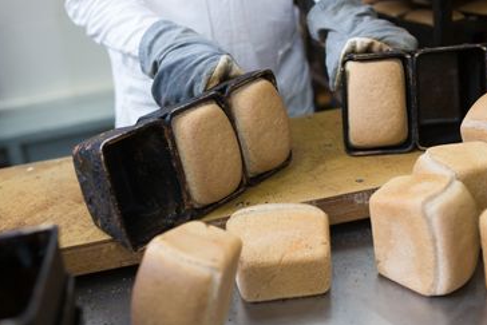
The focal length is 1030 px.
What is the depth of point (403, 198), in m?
1.427
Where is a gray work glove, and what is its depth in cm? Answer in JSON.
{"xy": [352, 31], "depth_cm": 178.3}
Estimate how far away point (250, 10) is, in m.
2.067
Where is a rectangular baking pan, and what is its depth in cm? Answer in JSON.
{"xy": [442, 90], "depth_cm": 174.1}
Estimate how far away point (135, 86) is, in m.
2.096
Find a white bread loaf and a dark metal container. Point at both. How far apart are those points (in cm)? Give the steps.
White bread loaf: at (185, 293), depth ≈ 133.1 cm
Dark metal container: at (150, 170), depth ≈ 156.8 cm
Offset across the image ≈ 16.7 cm
Depth offset = 156.8 - 133.1 = 23.7 cm
Distance = sqrt(offset across the image^2 + depth offset^2) = sqrt(16.7^2 + 23.7^2) = 29.0 cm
